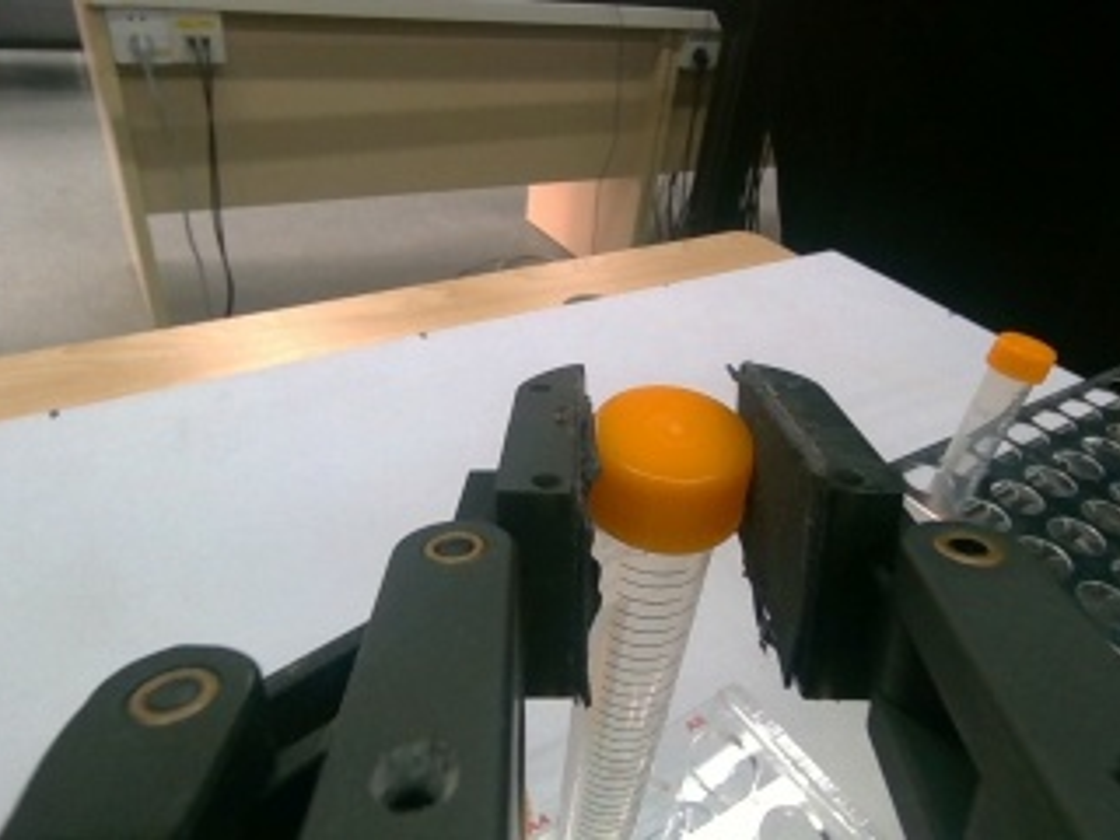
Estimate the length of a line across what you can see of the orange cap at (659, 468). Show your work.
Real size ~ 1.7 cm
Edges: (603, 464), (746, 476)
Size in pixels = sqrt((746 - 603)**2 + (476 - 464)**2) = 144 px
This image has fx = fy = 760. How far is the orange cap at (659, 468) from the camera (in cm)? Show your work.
Depth = focal length * real size / size in pixels = 760 * 1.7 / 144 = 9.0 cm
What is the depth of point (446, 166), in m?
1.62
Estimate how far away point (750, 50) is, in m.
1.43
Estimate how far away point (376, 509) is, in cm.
34.4
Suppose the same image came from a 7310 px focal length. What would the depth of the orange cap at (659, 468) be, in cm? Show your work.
Depth = focal length * real size / size in pixels = 7310 * 1.7 / 144 = 86.3 cm
